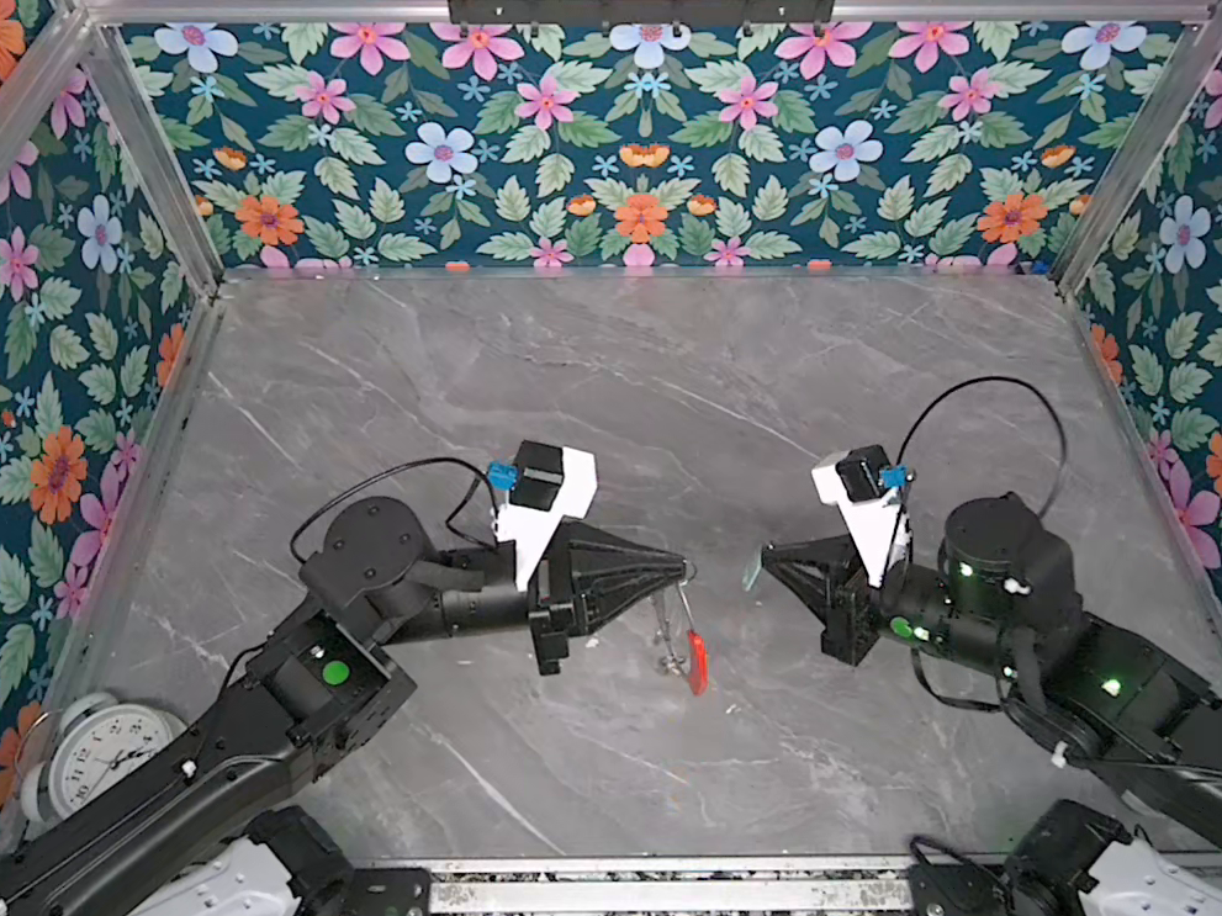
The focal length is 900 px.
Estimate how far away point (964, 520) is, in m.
0.575
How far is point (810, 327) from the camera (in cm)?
117.5
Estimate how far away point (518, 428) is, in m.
1.074
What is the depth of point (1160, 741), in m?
0.506
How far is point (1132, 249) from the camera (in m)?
1.146
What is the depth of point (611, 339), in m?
1.164
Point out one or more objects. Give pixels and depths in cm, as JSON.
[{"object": "aluminium base rail", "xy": [867, 914], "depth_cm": 76.7}]
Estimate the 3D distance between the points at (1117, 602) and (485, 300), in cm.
81.1
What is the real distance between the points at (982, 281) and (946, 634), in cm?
76.4
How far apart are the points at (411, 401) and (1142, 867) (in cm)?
82.6
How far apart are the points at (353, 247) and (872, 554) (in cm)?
84.2
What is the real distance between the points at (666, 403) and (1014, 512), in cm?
56.0
